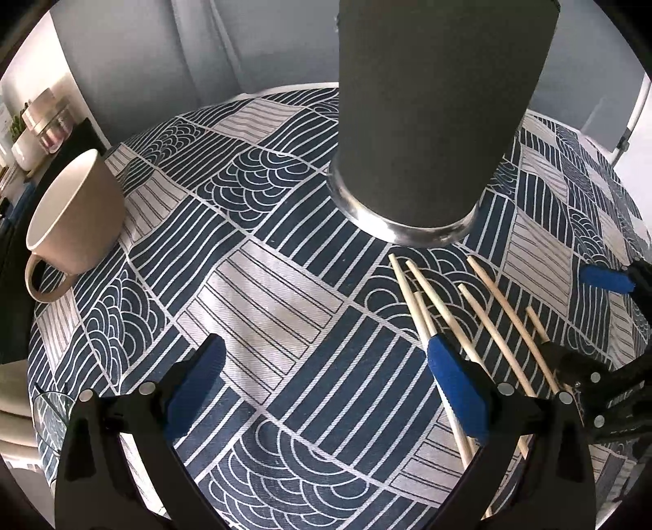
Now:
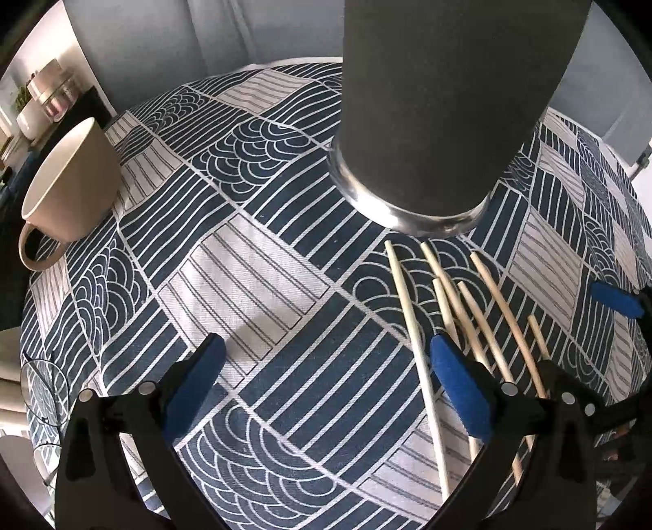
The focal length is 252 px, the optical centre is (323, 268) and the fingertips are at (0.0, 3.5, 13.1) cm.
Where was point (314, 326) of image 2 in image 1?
[333, 338]
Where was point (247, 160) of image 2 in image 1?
[251, 188]
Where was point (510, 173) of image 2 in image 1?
[496, 179]
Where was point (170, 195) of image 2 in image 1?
[179, 225]
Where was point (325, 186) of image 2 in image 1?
[329, 209]
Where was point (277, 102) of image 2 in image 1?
[273, 131]
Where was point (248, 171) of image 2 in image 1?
[253, 199]
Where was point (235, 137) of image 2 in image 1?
[236, 166]
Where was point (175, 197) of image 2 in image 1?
[184, 227]
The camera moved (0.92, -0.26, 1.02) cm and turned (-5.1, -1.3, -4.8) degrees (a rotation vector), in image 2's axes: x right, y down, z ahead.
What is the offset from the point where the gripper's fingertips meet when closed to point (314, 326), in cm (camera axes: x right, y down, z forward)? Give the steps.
Match in image 1: (333, 338)
Lens distortion: small
With the camera's turn undone = (333, 338) rotated by (5.1, 1.3, 4.8) degrees = (334, 315)
Shift in x = 334 − 314 = 20 px
Pixels from centre = 334 − 323 = 11 px
Depth = (focal length × move right − pixels from centre × move ahead) ÷ shift = (252 × 0.92 − 11 × 1.02) ÷ 20 = (231.84 − 11.22) ÷ 20 = 220.62 ÷ 20 = 11.0 cm
Right of the camera = (x − centre x) × depth ÷ focal length = (314 − 323) × 11.0 ÷ 252 = -0.4 cm
Down from the camera = (y − centre y) × depth ÷ focal length = (326 − 268) × 11.0 ÷ 252 = 2.5 cm
Offset = (right, down, depth) − fingertips = (-0.4, 2.5, 11.0) − (0.0, 3.5, 13.1) = (-0.4, -1.0, -2.1) cm
Is that point where the fingertips would close? maybe
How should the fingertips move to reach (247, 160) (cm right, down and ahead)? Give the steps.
Match in image 1: (251, 188)
Lens distortion: too large to triangulate
Estimated depth ≈ 15.4 cm
Right of the camera ≈ -5.1 cm
Down from the camera ≈ -7.4 cm
Offset = (right, down, depth) − fingertips = (-5.1, -7.4, 15.4) − (0.0, 3.5, 13.1) = (-5.1, -10.9, 2.3) cm
Is that point where the fingertips would close? no
